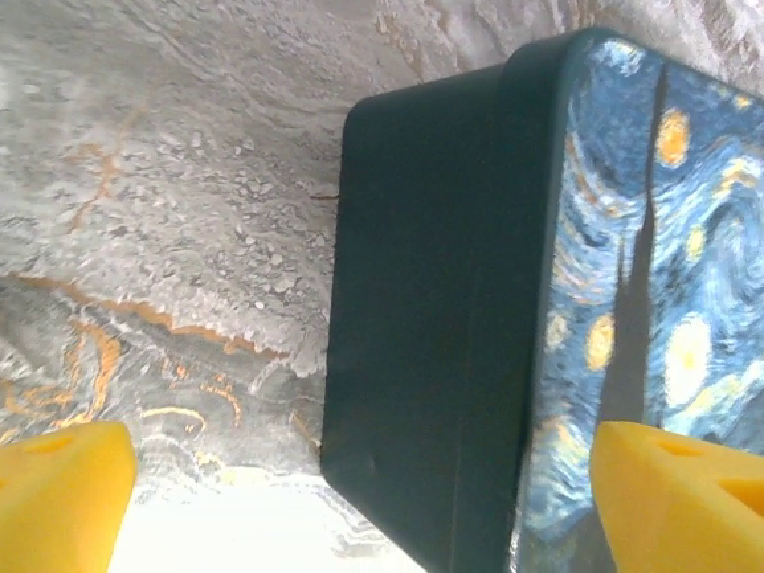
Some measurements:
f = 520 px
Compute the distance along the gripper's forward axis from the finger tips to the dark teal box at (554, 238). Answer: 17 millimeters.
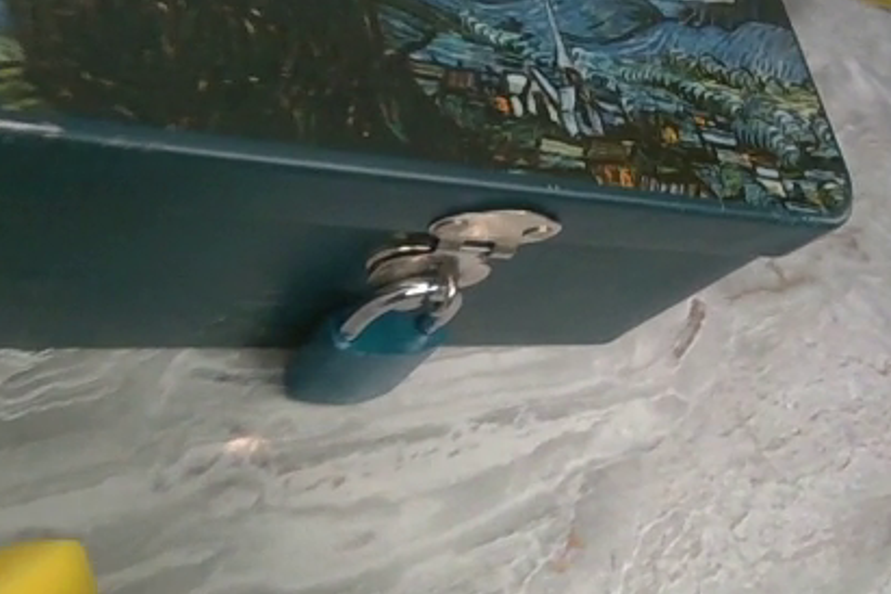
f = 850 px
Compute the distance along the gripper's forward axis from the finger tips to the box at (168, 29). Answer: 37 millimeters.
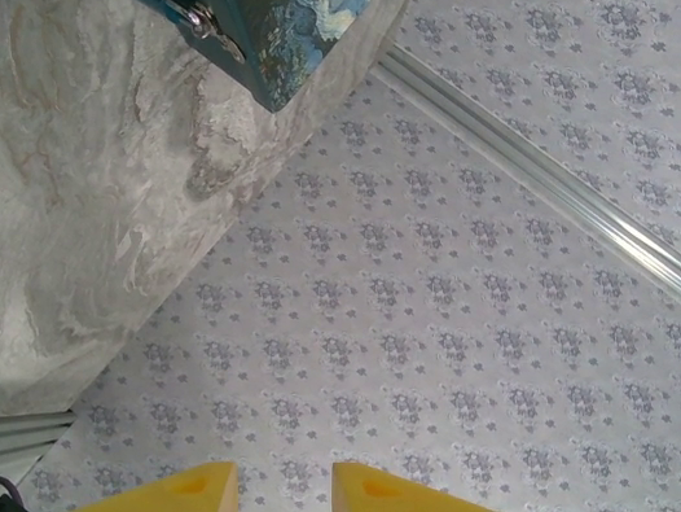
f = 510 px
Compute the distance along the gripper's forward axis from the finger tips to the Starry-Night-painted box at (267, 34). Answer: 206 millimeters.
